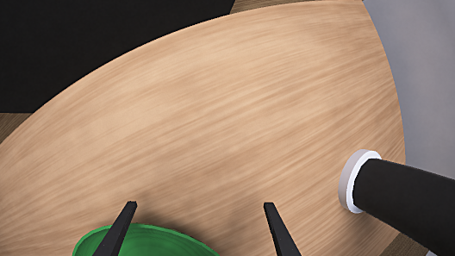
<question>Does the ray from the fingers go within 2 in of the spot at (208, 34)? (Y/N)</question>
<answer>N</answer>
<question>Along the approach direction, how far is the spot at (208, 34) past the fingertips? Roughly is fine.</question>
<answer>4 in</answer>
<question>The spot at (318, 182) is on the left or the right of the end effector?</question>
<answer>Right</answer>
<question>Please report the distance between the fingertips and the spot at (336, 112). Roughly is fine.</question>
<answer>8 in</answer>
